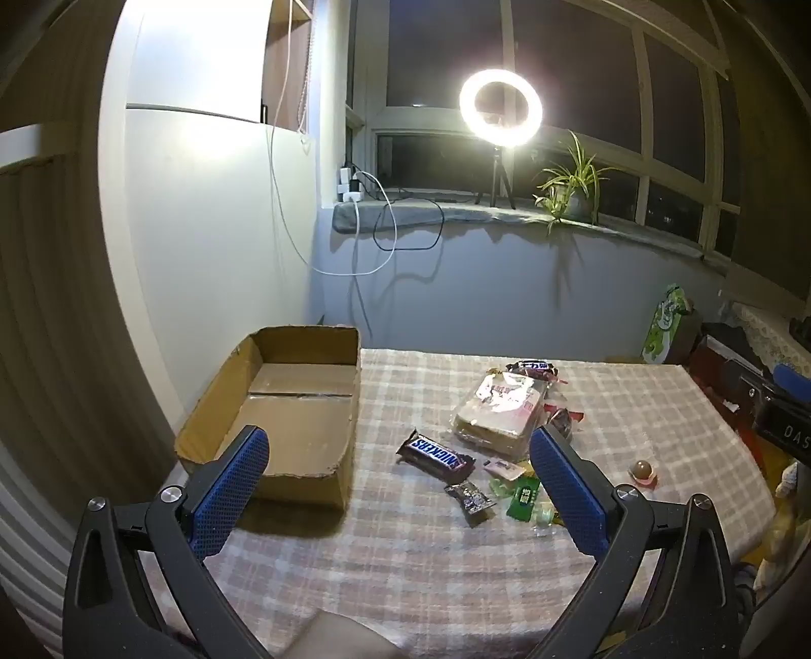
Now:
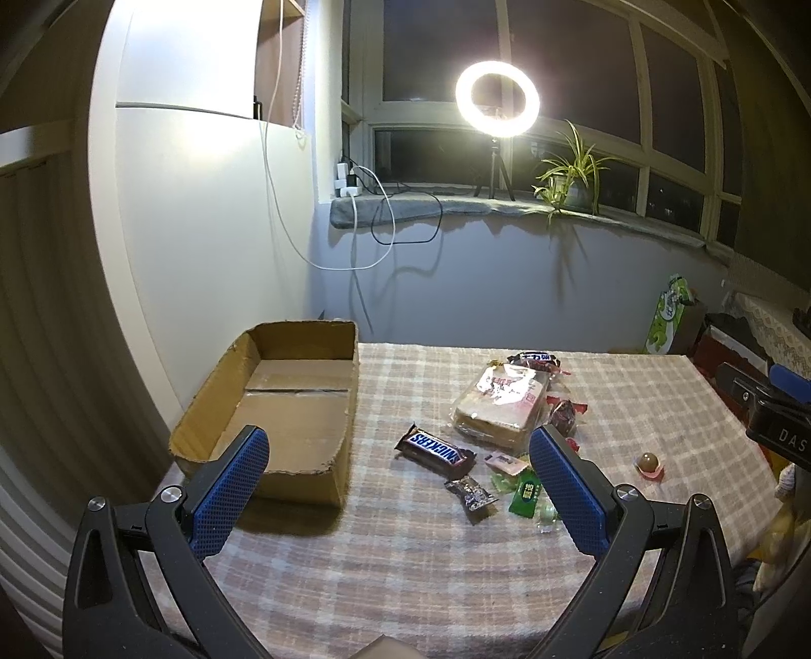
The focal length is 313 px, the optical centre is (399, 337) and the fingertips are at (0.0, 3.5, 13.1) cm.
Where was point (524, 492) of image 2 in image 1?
[521, 497]
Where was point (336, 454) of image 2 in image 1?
[341, 459]
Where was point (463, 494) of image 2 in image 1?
[462, 498]
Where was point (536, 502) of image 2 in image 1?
[532, 506]
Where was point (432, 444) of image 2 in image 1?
[433, 449]
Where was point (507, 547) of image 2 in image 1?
[504, 550]
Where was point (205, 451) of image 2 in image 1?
[208, 453]
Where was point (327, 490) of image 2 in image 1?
[330, 493]
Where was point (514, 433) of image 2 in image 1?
[512, 439]
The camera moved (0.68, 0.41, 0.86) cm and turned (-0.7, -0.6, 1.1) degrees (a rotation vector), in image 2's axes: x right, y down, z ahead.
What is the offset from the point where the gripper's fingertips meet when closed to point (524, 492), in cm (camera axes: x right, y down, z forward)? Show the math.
In image 1: (521, 497)
Lens distortion: too large to triangulate
Estimated depth ≈ 24.8 cm
Right of the camera ≈ 11.6 cm
Down from the camera ≈ 14.4 cm
Offset = (right, down, depth) − fingertips = (11.6, 14.4, 24.8) − (0.0, 3.5, 13.1) = (11.6, 10.9, 11.7) cm
Is that point where the fingertips would close? no
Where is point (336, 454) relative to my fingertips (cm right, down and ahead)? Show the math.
In image 1: (341, 459)
Lens distortion: small
Without the rotation = (341, 459) rotated by (0.7, 0.6, -1.1) degrees = (347, 455)
Parallax in x = 347 − 336 = 11 px
Pixels from centre = 347 − 399 = -52 px
Depth = (focal length × move right − pixels from centre × move ahead) / parallax = (313 × 0.68 − (-52) × 0.86) / 11 = (212.84 − (-44.72)) / 11 = 257.56 / 11 = 23.4 cm
Right of the camera ≈ -5.0 cm
Down from the camera ≈ 9.4 cm
Offset = (right, down, depth) − fingertips = (-5.0, 9.4, 23.4) − (0.0, 3.5, 13.1) = (-5.0, 5.9, 10.3) cm
Is that point where the fingertips would close? no
